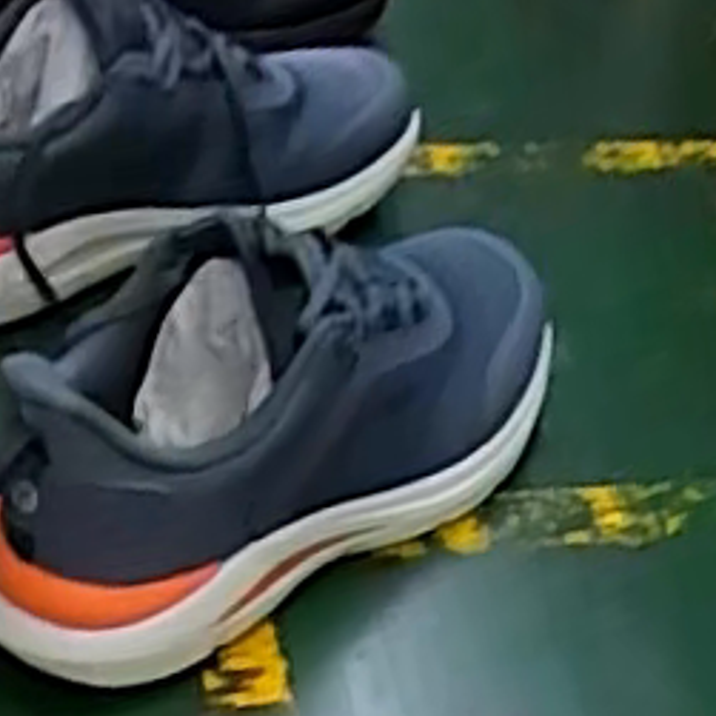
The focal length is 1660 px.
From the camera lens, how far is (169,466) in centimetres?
58.7

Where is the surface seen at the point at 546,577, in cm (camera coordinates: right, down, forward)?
(8.1, 9.4, 71.0)

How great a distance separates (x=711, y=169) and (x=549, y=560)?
0.36 meters

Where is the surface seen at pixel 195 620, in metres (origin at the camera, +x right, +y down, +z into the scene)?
(-0.061, 0.099, 0.622)

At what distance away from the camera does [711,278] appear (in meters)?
0.93

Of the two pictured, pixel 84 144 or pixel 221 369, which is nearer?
pixel 221 369

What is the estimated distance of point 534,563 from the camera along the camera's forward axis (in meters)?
0.72

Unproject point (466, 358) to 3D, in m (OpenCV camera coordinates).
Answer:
(0.046, 0.000, 0.717)

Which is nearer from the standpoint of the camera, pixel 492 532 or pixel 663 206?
pixel 492 532

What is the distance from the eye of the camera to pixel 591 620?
27.40 inches

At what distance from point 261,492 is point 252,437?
0.03m

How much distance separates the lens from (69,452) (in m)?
0.57

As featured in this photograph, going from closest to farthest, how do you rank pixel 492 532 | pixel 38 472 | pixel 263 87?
1. pixel 38 472
2. pixel 492 532
3. pixel 263 87

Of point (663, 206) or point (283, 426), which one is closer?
point (283, 426)

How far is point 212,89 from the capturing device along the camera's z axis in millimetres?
813

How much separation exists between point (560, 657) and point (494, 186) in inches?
13.49

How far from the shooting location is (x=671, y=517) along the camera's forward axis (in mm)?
742

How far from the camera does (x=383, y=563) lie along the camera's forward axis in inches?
27.44

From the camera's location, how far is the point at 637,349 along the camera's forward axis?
2.886ft

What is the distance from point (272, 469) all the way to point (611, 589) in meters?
0.18

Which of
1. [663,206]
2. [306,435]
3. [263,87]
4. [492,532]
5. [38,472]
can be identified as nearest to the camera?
[38,472]

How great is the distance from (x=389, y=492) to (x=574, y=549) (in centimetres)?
9.6

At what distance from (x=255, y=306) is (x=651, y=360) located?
0.32m
